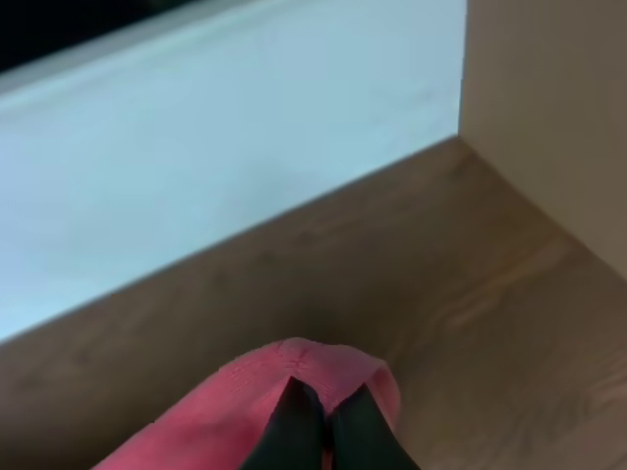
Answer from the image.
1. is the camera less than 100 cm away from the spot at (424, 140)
yes
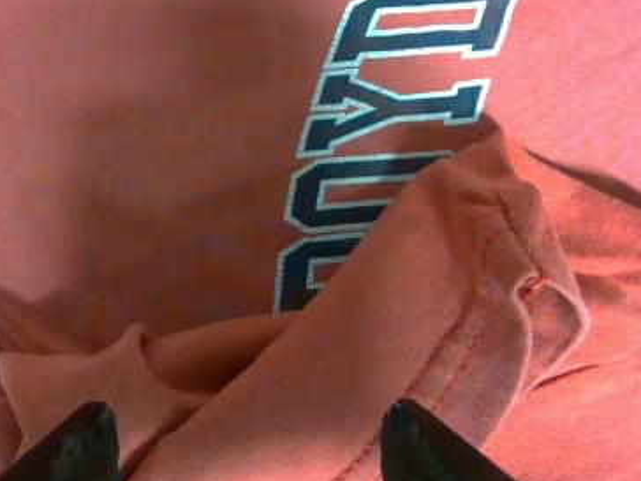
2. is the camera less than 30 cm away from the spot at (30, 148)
yes
